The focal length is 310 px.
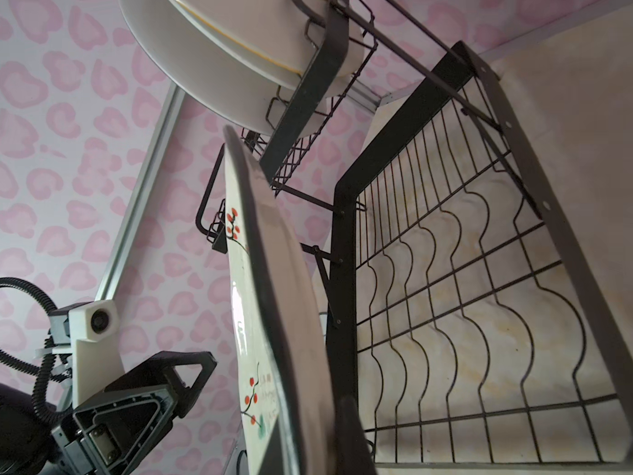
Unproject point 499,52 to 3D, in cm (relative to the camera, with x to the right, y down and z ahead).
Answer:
(24.9, -23.6, 42.6)

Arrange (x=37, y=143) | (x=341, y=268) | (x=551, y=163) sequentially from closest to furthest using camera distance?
(x=551, y=163)
(x=341, y=268)
(x=37, y=143)

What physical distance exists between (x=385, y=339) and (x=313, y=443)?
13.15 inches

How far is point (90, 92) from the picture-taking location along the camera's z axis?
585 millimetres

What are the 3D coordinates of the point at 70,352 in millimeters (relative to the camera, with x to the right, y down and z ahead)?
(-225, 98, 274)

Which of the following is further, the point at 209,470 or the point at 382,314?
the point at 209,470

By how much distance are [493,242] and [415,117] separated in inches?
9.25

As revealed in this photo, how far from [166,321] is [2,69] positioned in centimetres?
52.8

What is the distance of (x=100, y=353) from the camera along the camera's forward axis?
28.5 cm

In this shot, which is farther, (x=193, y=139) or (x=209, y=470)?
(x=209, y=470)

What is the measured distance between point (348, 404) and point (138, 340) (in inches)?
29.53

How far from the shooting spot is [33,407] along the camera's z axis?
0.278 m

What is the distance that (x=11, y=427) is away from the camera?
26.2 centimetres

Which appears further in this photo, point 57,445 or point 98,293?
point 98,293

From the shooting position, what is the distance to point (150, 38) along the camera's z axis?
221 mm

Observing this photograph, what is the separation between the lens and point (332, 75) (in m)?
0.204

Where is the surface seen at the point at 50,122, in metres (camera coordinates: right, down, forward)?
(-0.498, -0.201, 0.573)

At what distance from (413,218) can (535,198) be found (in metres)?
0.192

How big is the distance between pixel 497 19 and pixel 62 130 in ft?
2.434

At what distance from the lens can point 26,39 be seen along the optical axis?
0.542m

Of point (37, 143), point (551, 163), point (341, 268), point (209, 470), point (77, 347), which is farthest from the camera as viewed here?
point (209, 470)

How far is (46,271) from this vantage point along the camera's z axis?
60.9 centimetres

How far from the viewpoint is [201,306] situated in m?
0.721
